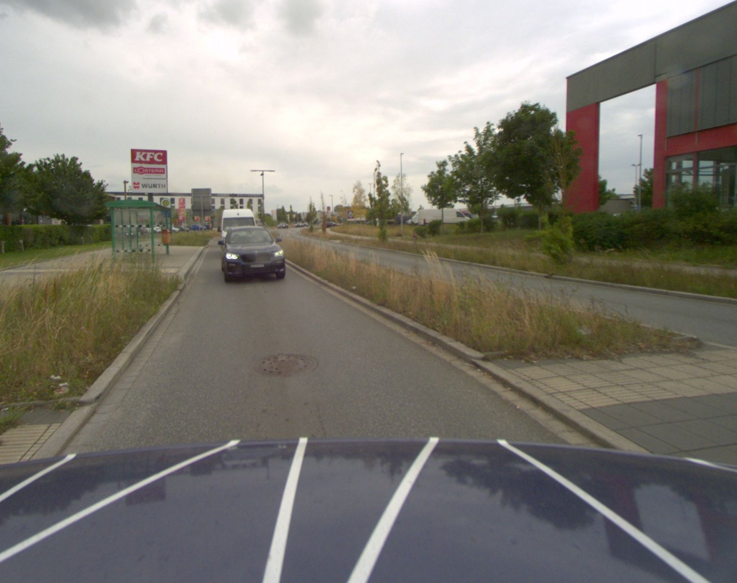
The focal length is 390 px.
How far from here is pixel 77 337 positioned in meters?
4.51

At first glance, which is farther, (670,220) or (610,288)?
(670,220)

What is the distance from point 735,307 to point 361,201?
151ft

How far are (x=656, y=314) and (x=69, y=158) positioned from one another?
105 ft

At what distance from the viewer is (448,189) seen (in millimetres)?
29452

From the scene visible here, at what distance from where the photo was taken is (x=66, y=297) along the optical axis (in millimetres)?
6553

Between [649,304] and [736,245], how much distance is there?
1065 cm

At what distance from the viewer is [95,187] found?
24753 millimetres

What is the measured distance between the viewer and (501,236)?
28229mm

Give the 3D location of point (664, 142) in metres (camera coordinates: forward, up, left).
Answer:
(25.08, 8.86, -16.87)

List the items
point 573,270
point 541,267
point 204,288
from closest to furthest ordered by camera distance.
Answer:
point 204,288 < point 573,270 < point 541,267

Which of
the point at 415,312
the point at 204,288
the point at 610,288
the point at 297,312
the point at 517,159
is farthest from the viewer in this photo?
the point at 517,159

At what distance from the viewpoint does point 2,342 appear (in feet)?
13.4

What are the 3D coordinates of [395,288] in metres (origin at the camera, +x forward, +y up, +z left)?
(8.64, 0.08, -0.48)

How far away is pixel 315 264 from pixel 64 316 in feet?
26.5

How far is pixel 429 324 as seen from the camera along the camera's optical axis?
629cm

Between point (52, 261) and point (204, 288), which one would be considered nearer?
point (204, 288)

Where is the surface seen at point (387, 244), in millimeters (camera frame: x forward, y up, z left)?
(24966, 3030, -937)

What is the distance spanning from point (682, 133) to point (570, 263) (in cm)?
1621

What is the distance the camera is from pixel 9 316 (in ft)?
14.7

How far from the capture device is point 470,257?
57.4 ft

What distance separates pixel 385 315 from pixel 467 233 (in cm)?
3028

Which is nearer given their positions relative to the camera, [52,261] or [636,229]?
[52,261]
